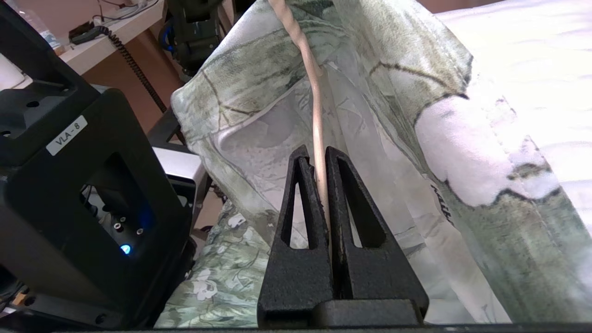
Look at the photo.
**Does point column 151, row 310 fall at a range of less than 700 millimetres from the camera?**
Yes

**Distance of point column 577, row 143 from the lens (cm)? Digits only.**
33.1

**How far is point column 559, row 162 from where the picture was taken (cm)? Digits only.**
31.6

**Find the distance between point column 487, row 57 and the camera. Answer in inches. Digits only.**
20.1

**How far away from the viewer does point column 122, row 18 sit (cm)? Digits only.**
109.4

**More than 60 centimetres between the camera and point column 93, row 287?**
No

